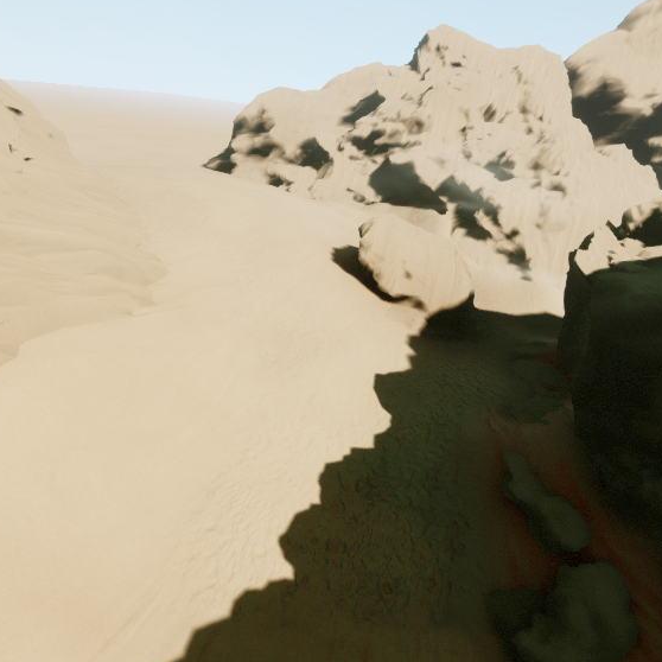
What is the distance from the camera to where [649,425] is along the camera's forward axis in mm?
11414

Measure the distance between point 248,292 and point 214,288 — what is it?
187 centimetres

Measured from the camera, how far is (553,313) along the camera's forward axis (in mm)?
33614

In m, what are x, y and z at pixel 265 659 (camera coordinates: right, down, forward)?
(-1.45, 7.21, 7.97)

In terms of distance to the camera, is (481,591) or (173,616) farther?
(481,591)

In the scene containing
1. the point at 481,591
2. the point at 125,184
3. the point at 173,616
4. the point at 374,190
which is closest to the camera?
the point at 173,616

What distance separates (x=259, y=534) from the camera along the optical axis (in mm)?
10824

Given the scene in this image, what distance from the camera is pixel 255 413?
48.8 ft

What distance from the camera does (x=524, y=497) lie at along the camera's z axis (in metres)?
12.8

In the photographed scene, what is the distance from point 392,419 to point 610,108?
86271mm

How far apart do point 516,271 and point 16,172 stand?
39.0m

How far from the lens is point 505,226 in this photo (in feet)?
137

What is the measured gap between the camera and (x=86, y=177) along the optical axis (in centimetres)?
2305

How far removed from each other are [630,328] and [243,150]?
79.3 metres

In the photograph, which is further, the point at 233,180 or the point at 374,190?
the point at 374,190

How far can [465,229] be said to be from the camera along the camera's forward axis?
45.4 meters

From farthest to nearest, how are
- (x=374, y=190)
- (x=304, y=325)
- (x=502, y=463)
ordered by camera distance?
(x=374, y=190) > (x=304, y=325) > (x=502, y=463)

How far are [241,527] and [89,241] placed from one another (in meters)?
12.5

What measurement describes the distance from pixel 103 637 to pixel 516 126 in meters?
74.7

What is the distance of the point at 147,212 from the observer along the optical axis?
84.4 feet

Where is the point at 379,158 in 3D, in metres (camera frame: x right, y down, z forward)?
(7.63, -27.44, 62.16)

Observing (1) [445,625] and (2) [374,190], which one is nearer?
(1) [445,625]

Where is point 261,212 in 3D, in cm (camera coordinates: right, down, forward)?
(-597, -1005, 3296)
